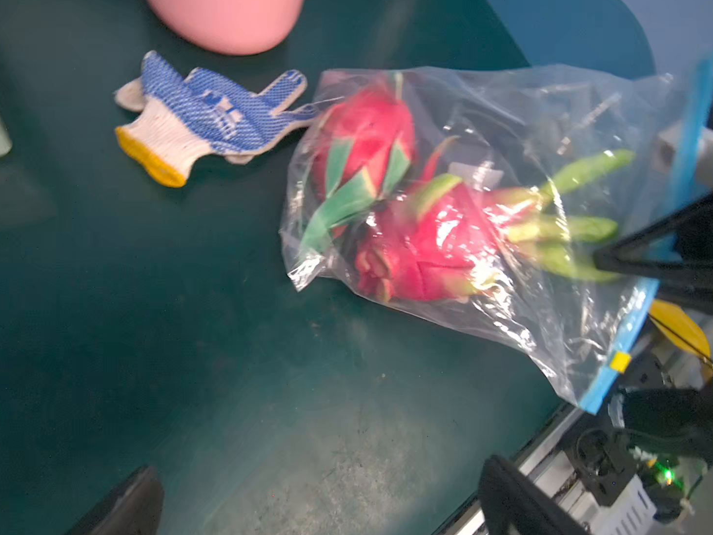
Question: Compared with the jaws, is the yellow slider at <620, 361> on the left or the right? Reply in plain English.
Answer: With respect to the fingers, the yellow slider at <620, 361> is located on the right.

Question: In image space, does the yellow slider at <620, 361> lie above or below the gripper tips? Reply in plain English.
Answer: In the photo, the yellow slider at <620, 361> is above the gripper tips.

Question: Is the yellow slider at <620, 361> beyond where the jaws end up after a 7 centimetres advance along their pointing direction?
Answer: Yes

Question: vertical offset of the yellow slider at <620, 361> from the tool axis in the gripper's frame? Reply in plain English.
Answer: The up/down offset of the yellow slider at <620, 361> from the tool axis, in the gripper frame, is 6.3 centimetres down.

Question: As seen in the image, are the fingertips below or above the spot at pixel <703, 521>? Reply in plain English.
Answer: The fingertips appear above the spot at pixel <703, 521> in the image.

